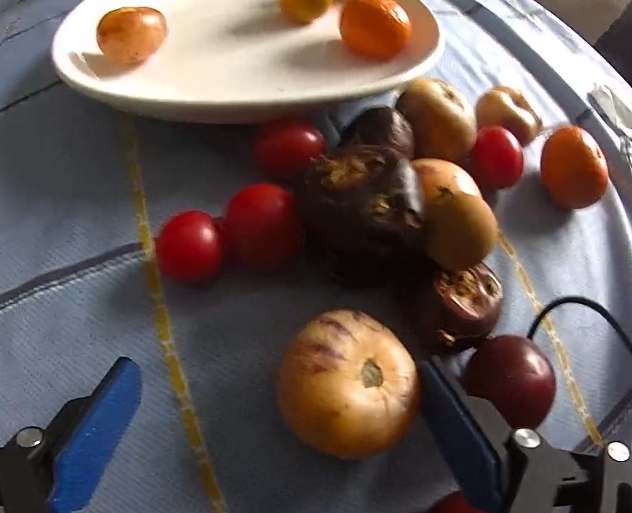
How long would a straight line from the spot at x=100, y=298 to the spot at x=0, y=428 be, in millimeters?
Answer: 76 mm
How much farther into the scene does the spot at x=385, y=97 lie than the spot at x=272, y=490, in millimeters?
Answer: 97 mm
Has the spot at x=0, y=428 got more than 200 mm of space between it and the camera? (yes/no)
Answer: no
